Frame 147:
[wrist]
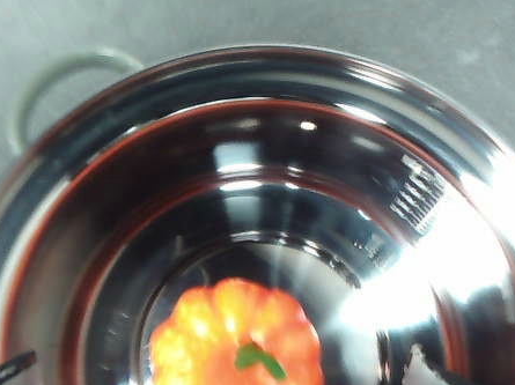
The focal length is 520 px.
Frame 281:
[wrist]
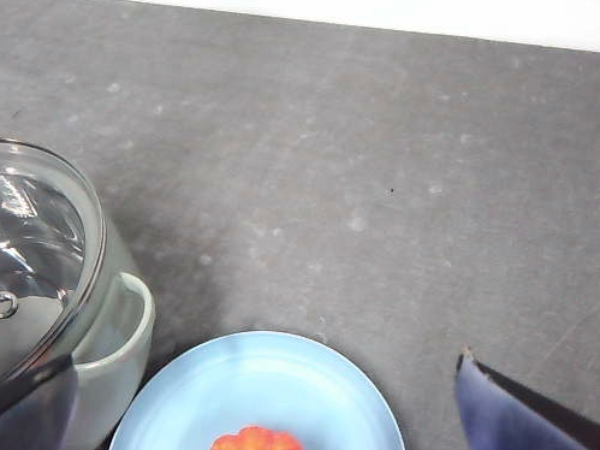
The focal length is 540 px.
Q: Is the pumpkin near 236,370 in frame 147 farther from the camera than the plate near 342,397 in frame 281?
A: nope
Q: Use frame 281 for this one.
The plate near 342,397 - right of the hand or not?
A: yep
